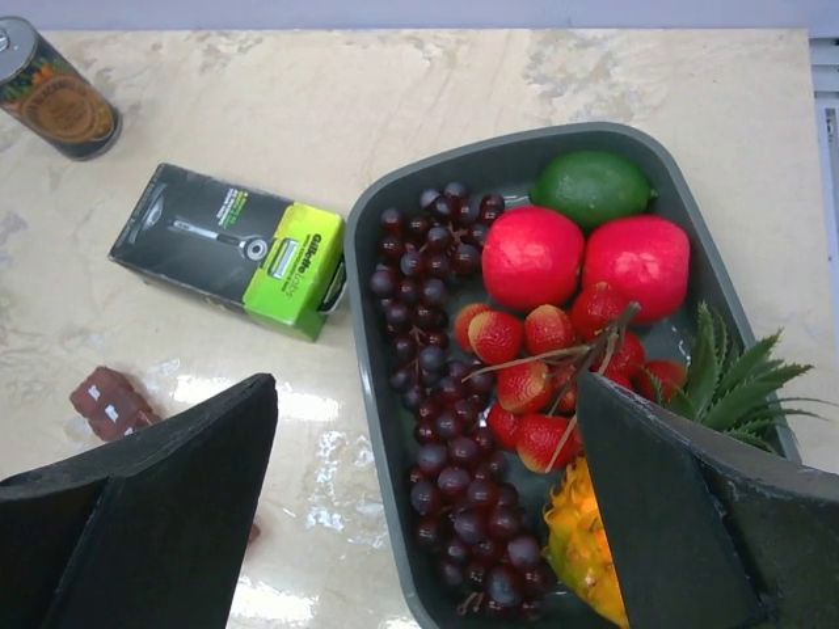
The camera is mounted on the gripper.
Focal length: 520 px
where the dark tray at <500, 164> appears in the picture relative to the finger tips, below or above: above
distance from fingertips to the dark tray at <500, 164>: 306 mm
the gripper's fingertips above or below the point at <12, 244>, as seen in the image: below
